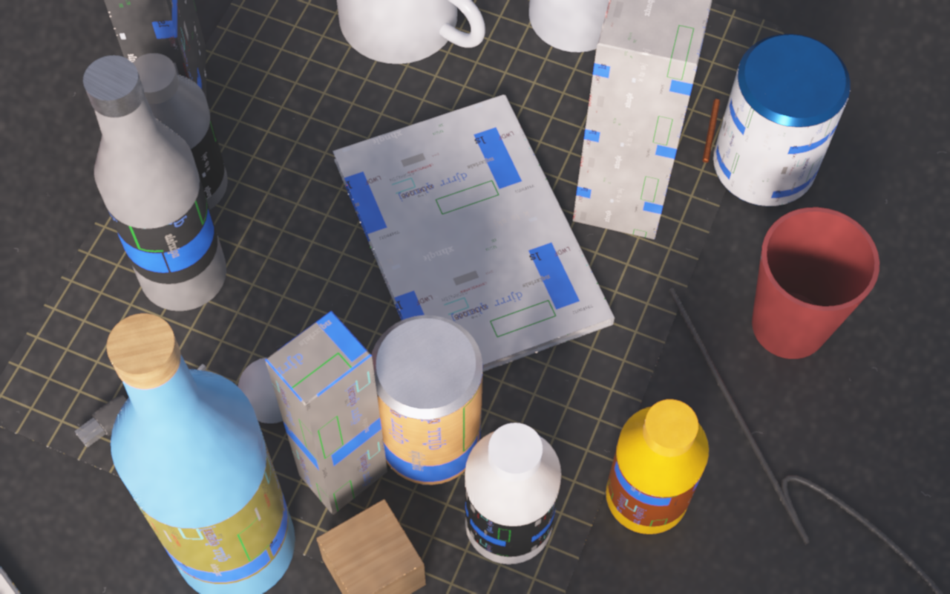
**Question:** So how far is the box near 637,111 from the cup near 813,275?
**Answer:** roughly 184 mm

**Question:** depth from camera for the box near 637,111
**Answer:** roughly 888 mm

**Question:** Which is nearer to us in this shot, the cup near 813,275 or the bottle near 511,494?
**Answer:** the bottle

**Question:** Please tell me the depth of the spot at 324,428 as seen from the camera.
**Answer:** roughly 807 mm

